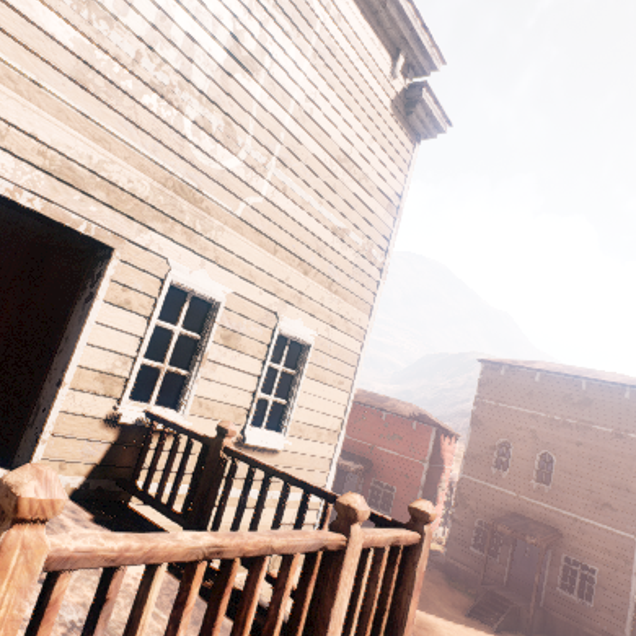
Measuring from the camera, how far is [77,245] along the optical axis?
5330mm

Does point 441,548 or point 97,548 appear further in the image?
point 441,548

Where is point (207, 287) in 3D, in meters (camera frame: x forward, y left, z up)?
(5.92, 1.28, 0.37)

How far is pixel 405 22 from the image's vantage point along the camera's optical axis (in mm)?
8261

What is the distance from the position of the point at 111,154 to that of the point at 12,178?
98cm

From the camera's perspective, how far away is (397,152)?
29.9 ft

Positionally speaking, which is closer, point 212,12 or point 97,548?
point 97,548

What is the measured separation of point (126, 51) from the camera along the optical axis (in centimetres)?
458

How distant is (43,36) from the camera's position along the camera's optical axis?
3970 millimetres

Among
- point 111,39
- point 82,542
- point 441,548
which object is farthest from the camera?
point 441,548

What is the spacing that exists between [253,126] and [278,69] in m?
0.90

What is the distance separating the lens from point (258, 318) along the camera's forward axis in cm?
676

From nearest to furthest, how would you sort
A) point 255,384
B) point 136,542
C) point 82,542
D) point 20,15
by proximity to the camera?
1. point 82,542
2. point 136,542
3. point 20,15
4. point 255,384

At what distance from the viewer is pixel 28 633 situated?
1550 millimetres

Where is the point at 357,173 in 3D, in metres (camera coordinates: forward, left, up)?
(8.18, -0.62, 2.33)

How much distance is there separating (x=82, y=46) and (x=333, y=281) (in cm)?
482

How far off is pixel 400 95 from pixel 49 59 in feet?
20.8

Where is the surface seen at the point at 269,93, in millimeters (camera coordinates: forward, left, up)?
(6280, 615, 2854)

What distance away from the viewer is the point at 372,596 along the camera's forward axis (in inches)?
130

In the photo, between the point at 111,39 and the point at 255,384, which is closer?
the point at 111,39

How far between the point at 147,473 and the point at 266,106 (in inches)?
174

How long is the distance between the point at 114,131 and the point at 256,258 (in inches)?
95.8

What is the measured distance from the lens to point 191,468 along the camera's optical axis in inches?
245
